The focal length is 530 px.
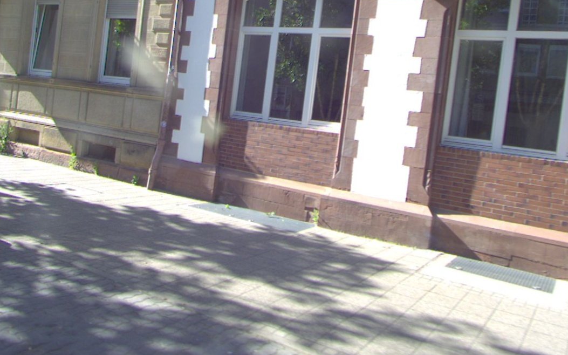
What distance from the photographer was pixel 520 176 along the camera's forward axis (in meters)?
6.46

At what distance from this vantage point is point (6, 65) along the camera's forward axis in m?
11.5

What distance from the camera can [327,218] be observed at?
7501mm

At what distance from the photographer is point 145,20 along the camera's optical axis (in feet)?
30.8

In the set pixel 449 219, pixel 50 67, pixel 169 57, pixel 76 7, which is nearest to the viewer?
pixel 449 219

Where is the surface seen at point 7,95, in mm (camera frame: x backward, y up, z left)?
(-11464, 1728, 6101)

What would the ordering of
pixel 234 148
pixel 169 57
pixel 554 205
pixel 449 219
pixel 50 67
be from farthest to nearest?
pixel 50 67 → pixel 169 57 → pixel 234 148 → pixel 449 219 → pixel 554 205

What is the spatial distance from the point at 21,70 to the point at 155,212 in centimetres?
618

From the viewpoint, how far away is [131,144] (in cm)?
951

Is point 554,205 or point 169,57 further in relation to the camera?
point 169,57

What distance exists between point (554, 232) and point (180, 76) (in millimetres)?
6049

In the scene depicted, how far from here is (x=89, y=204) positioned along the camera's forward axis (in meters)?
7.46

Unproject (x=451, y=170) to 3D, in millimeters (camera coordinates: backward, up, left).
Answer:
(-6843, 94, -2125)

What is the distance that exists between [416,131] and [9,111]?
903 centimetres

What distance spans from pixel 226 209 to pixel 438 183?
3162mm

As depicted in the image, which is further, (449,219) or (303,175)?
(303,175)

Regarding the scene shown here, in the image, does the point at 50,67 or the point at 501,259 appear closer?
the point at 501,259

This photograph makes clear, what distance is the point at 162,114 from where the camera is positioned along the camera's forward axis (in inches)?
363

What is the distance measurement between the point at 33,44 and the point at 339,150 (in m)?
7.71

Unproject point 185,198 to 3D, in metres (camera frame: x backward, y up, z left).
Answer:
(-8.73, -0.32, 1.62)

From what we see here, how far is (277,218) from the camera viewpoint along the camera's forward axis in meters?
7.86

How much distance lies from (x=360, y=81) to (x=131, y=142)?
4.45m

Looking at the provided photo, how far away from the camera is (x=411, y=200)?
7039 mm
